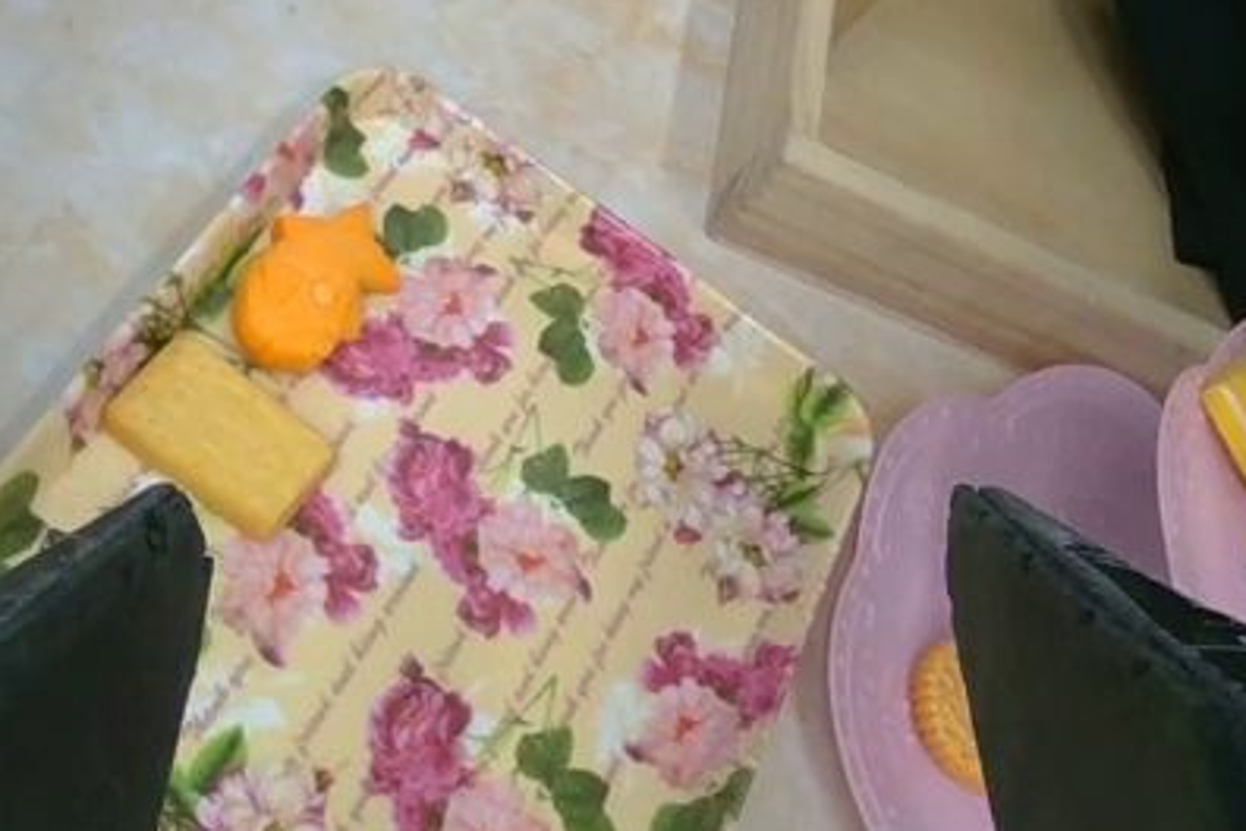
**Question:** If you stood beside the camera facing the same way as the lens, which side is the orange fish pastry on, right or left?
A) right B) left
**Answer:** B)

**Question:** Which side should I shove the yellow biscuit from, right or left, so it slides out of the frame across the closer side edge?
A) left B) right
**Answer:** B)

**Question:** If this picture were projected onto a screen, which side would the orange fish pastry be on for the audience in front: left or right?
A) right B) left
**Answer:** B)

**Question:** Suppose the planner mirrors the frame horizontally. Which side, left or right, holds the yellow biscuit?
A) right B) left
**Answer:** A)

